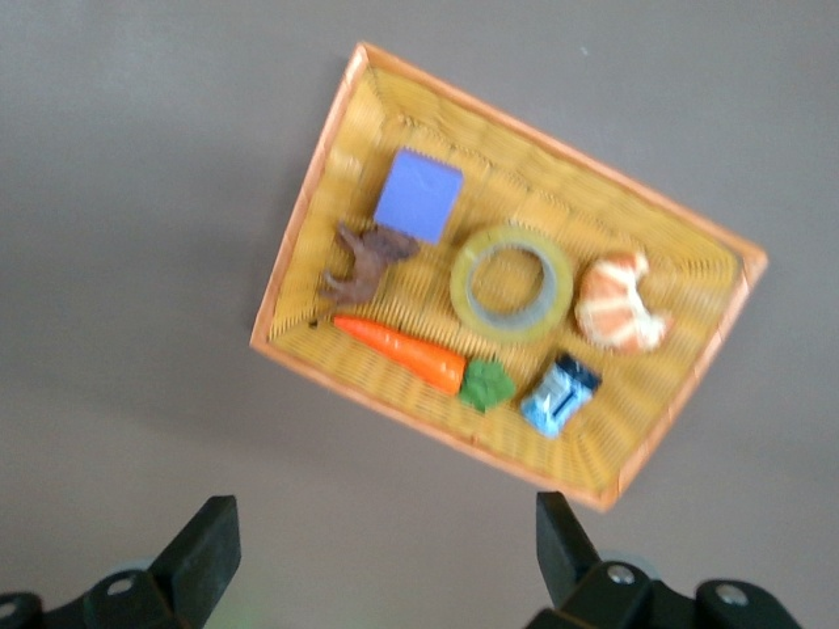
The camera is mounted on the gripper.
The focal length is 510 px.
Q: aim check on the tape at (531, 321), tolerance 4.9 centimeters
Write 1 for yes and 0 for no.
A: 0
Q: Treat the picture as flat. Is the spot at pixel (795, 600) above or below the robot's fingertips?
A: below
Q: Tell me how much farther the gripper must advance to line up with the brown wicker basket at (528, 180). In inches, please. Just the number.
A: 13.1
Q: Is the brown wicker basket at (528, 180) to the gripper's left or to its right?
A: right
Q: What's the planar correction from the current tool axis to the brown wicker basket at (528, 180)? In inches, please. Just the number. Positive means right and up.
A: 4.5, 5.9
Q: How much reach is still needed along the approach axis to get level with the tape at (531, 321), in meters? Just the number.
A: 0.331
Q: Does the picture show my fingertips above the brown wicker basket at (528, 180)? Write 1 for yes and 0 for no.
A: 0
